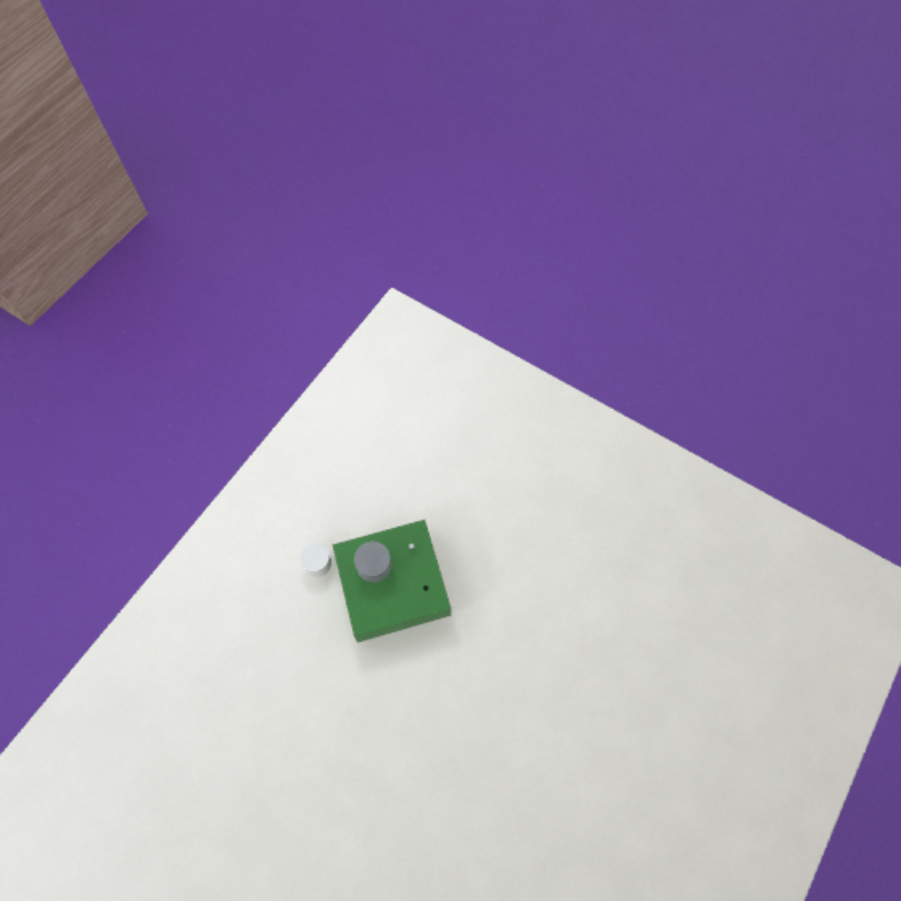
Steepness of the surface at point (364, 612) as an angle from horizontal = 0 degrees
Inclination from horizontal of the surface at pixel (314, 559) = 1 degree
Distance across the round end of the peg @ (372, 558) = 0.041 m
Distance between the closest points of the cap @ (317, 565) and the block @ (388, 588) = 0.007 m
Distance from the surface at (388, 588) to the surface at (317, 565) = 0.092 m
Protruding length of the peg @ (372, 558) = 0.025 m
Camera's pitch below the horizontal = 65 degrees
